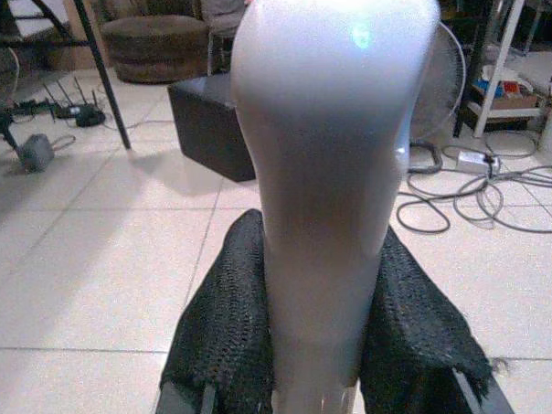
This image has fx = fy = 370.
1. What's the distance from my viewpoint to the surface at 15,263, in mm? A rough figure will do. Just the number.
1004
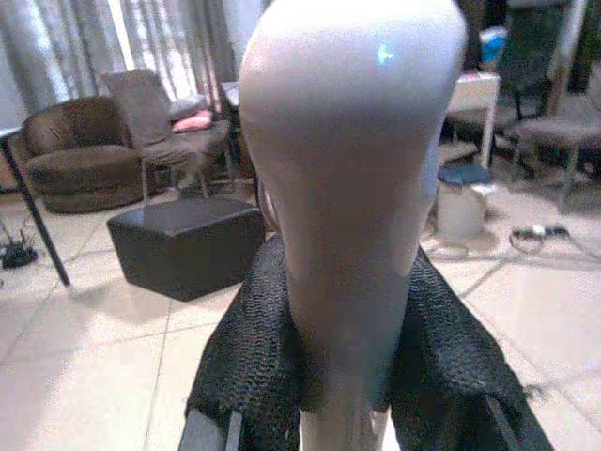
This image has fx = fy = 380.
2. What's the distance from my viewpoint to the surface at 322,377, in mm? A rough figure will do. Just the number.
64
